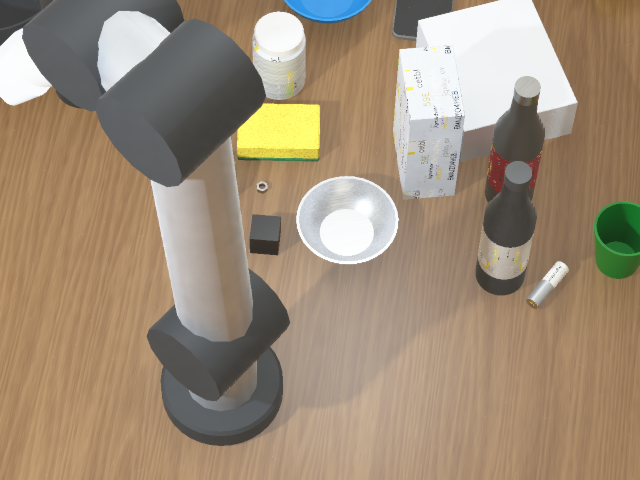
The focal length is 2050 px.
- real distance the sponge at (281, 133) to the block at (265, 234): 0.15 metres
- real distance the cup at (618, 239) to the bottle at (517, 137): 0.21 metres
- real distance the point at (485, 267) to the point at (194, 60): 0.67 metres
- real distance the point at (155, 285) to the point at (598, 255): 0.53 metres
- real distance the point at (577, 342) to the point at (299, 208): 0.37 metres
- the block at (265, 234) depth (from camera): 2.45 metres
